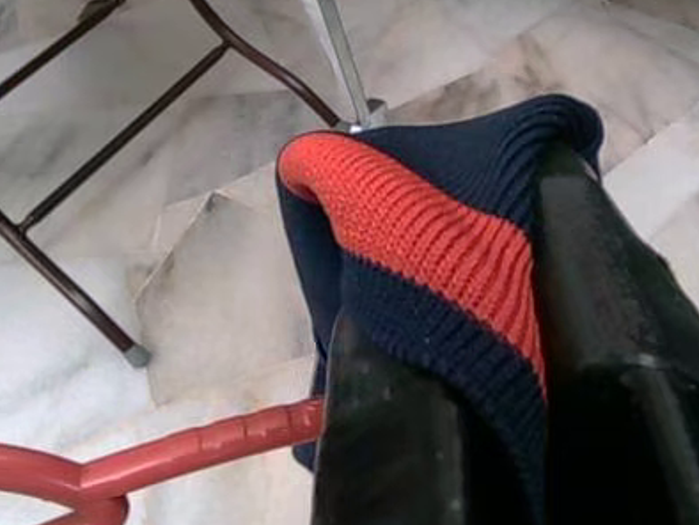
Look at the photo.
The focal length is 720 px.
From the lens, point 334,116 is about 106 centimeters away.
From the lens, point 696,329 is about 6 centimeters away.
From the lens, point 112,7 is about 116 centimeters away.
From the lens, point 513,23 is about 118 centimeters away.
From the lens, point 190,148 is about 113 centimeters away.
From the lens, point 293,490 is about 84 centimeters away.
